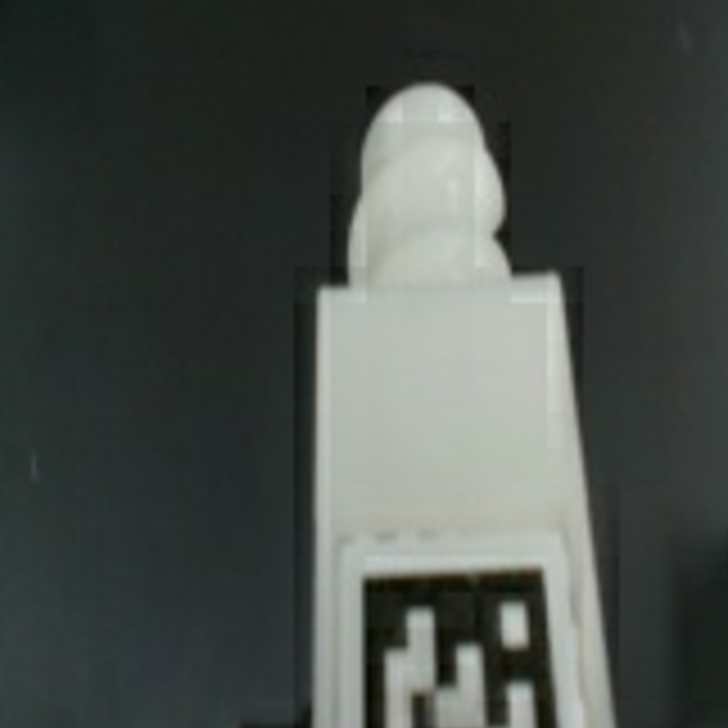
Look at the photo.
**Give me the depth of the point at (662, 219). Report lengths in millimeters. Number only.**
182

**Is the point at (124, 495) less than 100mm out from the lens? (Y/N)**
N

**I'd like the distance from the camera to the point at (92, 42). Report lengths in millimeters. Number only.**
185

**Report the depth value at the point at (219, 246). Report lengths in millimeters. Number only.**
181

